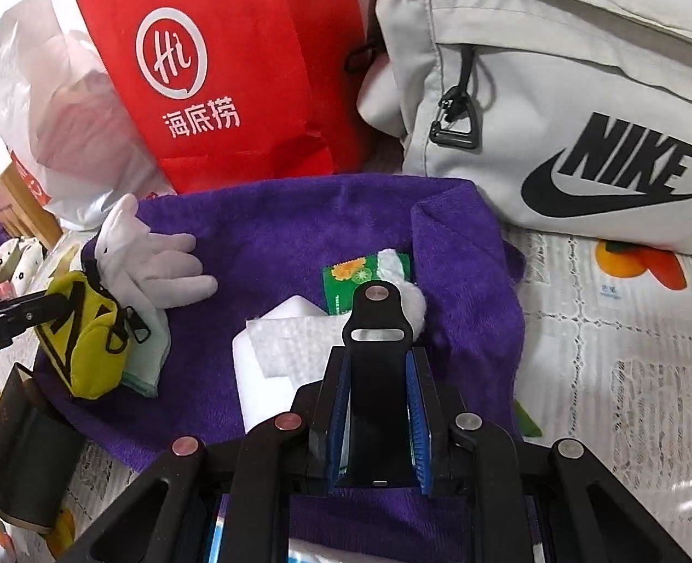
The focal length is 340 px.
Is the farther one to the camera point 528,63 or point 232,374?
point 232,374

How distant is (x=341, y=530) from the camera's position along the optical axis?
3.90 inches

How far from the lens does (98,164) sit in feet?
0.953

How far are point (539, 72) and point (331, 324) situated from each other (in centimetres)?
16.9

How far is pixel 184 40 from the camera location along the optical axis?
0.181m

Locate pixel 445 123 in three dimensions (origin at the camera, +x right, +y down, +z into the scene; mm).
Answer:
(59, -96, 182)

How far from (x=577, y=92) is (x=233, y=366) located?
0.254m

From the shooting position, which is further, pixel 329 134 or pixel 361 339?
pixel 329 134

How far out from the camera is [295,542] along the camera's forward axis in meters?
0.089

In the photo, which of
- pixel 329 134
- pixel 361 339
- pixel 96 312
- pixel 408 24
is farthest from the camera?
pixel 329 134

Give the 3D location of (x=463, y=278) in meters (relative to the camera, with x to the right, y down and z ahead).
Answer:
(0.058, -0.001, 0.158)

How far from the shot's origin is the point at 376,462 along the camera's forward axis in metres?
0.104

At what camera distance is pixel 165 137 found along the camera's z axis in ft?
0.916

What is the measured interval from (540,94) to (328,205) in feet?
0.512

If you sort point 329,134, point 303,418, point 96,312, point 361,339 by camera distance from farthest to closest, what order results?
point 329,134 → point 96,312 → point 361,339 → point 303,418

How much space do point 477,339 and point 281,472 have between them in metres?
0.106

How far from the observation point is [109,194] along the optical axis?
0.316 m

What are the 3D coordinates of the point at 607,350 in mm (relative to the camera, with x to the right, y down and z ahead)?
(149, 42, 149)

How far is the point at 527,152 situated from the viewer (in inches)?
6.38

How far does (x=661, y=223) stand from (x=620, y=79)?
3.95 inches

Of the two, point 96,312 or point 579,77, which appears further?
point 96,312

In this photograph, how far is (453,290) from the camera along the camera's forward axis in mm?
158

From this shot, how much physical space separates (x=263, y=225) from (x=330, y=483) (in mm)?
218
